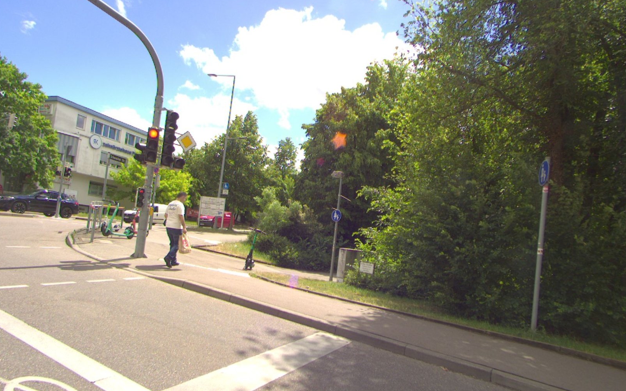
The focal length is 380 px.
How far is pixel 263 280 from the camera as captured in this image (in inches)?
369

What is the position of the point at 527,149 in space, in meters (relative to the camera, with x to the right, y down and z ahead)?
(5.20, -1.06, 9.54)

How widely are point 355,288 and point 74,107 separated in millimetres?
39345

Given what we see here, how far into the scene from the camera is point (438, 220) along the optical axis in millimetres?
7773

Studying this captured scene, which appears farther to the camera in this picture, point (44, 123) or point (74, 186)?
point (74, 186)

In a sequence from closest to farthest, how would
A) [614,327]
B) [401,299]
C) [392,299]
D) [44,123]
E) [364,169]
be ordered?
1. [614,327]
2. [392,299]
3. [401,299]
4. [364,169]
5. [44,123]

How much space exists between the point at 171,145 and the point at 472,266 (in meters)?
7.33

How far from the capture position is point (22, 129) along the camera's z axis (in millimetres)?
29924

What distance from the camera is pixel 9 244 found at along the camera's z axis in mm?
9277

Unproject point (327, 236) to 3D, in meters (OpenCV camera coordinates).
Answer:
(0.88, 2.47, 23.52)

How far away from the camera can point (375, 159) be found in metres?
21.9

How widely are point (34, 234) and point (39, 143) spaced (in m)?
23.5

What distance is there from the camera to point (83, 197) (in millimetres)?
41675

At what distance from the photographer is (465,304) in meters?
7.93

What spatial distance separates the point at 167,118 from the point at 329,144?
51.0 feet

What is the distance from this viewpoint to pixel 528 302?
299 inches

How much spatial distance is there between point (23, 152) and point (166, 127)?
88.4ft

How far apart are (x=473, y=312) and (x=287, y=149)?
29.3m

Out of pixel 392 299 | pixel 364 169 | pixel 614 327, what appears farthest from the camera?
pixel 364 169

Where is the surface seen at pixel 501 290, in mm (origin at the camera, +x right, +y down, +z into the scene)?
(3900, 1905, 7981)

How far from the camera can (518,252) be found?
7.60 meters

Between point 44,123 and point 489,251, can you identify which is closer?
point 489,251

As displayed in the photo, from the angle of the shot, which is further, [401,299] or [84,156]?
[84,156]
